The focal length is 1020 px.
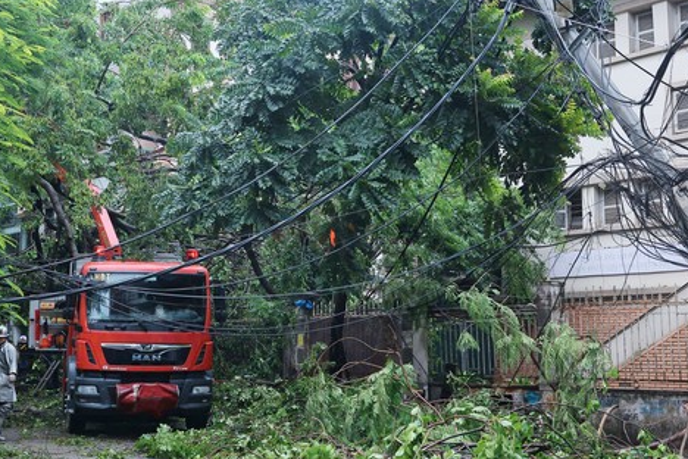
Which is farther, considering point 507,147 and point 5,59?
point 507,147

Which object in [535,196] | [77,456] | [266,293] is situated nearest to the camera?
[77,456]

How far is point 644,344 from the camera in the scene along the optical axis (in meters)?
16.3

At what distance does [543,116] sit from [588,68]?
17.8 ft

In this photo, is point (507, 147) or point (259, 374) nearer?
point (507, 147)

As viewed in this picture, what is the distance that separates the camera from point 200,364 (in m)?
18.6

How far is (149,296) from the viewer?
18.4 meters

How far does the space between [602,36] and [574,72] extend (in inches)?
83.7

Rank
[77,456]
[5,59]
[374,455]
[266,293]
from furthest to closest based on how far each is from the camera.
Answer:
[266,293] > [77,456] > [5,59] > [374,455]

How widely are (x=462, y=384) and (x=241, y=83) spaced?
6595mm

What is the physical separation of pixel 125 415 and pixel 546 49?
31.9 feet

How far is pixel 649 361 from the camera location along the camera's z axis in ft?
52.8

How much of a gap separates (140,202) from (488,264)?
27.1ft

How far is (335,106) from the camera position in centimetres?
1683

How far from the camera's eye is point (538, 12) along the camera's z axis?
11.9m

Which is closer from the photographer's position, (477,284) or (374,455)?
(374,455)

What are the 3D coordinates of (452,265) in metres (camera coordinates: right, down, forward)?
(2.08, 0.69, 19.74)

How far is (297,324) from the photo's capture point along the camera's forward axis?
67.0 feet

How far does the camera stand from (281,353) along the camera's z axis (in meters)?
24.3

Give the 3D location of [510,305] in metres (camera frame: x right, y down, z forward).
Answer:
(3.06, 1.39, 18.85)

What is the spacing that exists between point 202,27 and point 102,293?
1002 cm

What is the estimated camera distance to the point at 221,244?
23.5 m

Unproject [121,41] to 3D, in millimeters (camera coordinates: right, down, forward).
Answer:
(-5530, -4656, 25124)
